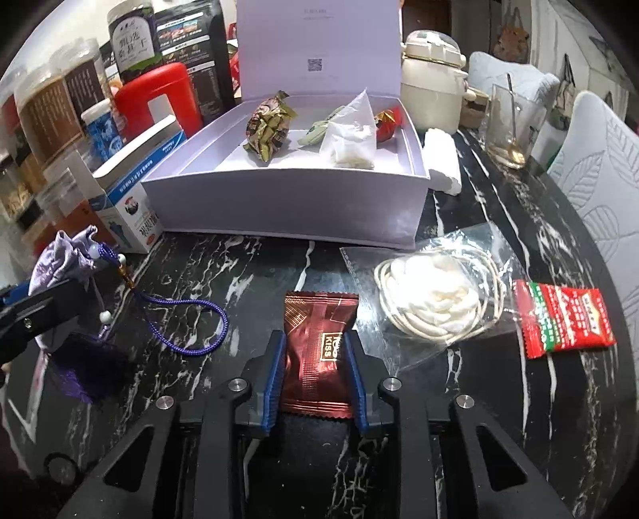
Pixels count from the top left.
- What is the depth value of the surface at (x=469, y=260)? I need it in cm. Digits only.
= 13.7
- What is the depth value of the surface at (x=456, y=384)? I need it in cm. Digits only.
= 10.6
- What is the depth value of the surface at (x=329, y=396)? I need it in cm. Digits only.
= 10.5
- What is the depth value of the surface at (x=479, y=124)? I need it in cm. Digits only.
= 31.8
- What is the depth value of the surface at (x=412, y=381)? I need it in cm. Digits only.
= 11.1
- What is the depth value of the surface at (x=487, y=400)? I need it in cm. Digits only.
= 9.6
